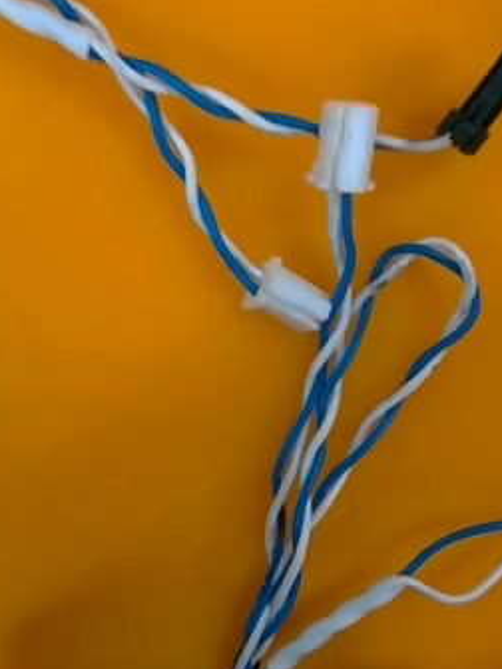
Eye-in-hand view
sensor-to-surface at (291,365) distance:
9.4 cm
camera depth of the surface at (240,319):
9.1 cm
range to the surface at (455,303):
9.3 cm
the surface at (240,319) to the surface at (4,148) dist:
3.2 cm
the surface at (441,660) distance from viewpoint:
11.0 cm
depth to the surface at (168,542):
10.0 cm
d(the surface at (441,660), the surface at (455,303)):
5.2 cm
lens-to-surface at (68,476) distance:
9.6 cm
